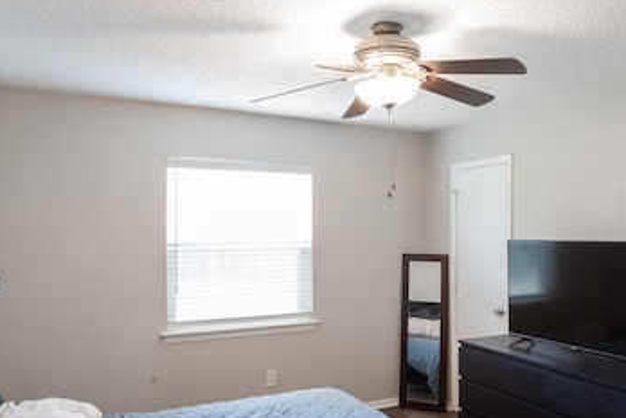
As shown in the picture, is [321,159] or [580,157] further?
[321,159]

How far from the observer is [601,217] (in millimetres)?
3335

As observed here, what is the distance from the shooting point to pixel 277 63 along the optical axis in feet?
10.3

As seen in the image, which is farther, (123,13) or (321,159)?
(321,159)

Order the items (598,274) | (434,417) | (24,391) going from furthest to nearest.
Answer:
1. (434,417)
2. (24,391)
3. (598,274)

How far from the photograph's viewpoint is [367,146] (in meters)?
4.81

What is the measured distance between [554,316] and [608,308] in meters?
0.38

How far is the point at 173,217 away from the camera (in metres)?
4.15

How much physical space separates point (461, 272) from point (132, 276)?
2.61 meters

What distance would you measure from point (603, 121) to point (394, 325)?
2416 millimetres

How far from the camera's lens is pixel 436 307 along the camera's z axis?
4.71 m

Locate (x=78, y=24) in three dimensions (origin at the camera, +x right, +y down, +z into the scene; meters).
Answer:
(-1.05, -0.82, 2.65)

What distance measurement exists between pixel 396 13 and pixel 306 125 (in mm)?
2242

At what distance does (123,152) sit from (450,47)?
2403mm

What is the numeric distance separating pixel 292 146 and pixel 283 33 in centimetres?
189

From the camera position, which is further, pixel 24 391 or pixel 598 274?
pixel 24 391

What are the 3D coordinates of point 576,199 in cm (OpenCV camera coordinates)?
(175, -6, 352)

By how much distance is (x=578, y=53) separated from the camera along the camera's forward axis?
2835 mm

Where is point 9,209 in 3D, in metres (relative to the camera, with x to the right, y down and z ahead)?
(-1.95, 0.02, 3.73)

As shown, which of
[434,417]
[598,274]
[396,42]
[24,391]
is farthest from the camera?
[434,417]

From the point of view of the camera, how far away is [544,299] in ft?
10.9

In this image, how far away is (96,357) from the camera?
3.85m

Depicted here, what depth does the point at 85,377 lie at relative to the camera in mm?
3809
